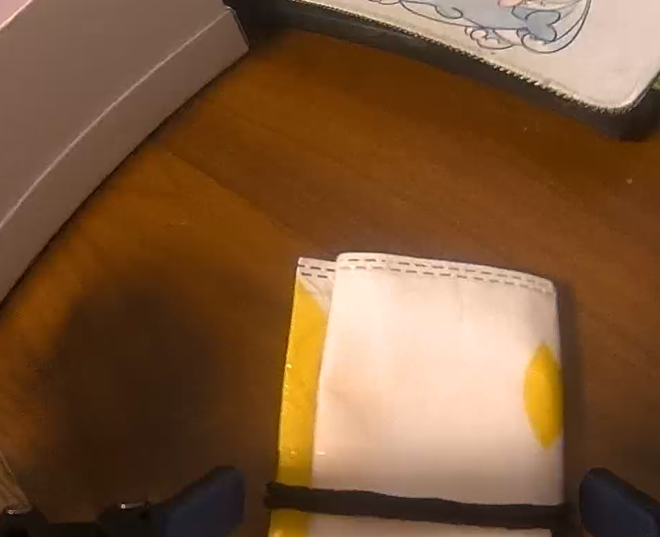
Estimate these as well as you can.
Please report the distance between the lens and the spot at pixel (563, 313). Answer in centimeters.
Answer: 17.2 centimeters.
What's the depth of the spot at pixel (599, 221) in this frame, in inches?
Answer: 7.3 inches.
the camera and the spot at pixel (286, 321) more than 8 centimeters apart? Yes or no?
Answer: Yes.
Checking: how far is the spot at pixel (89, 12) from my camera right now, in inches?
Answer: 8.4 inches.
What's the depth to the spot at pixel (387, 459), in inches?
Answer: 4.7 inches.
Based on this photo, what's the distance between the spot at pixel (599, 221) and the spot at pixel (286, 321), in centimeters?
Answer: 12.9 centimeters.
